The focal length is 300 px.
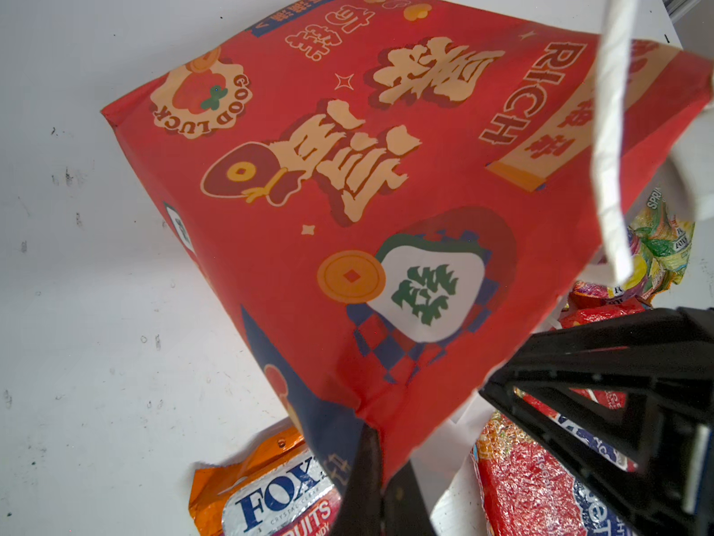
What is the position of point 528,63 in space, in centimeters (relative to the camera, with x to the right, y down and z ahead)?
(8.0, -8.9, 13.4)

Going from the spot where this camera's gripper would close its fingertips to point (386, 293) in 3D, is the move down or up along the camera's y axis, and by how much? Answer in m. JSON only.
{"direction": "up", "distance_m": 0.040}

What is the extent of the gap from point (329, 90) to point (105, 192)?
0.767 ft

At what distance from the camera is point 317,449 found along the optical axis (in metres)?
0.101

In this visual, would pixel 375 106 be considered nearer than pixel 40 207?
Yes

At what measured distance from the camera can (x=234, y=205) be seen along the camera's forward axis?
14.4cm

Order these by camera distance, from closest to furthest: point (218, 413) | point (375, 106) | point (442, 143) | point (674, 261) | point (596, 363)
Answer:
point (596, 363) → point (442, 143) → point (375, 106) → point (218, 413) → point (674, 261)

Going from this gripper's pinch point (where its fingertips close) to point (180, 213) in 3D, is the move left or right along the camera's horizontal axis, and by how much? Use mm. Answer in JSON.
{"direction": "left", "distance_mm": 90}

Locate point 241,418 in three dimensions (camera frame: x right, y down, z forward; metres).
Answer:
(-0.096, 0.118, 0.265)

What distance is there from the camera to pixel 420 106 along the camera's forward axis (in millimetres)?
145

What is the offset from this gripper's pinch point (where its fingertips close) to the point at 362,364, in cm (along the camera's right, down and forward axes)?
(-0.4, -1.9, 0.7)

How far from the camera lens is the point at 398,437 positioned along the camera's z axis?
8.3 cm

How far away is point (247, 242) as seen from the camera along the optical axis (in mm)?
134

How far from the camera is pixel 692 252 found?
1.289 ft

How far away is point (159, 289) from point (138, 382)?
0.232 feet

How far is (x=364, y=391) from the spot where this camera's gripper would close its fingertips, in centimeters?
1.3

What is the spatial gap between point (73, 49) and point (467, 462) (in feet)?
1.695

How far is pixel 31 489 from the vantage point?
0.235m

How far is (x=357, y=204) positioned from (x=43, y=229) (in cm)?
29.0

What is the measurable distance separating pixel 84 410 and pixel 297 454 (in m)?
0.164

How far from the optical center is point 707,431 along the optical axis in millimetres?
79

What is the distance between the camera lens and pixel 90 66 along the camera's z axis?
11.63 inches

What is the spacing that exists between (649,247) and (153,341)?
0.533 m

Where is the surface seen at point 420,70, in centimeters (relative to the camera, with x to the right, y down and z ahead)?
(3.4, -9.9, 15.8)

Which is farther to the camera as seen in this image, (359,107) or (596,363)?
(359,107)

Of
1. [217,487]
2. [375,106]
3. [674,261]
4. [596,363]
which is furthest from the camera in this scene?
[674,261]

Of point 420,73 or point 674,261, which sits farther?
point 674,261
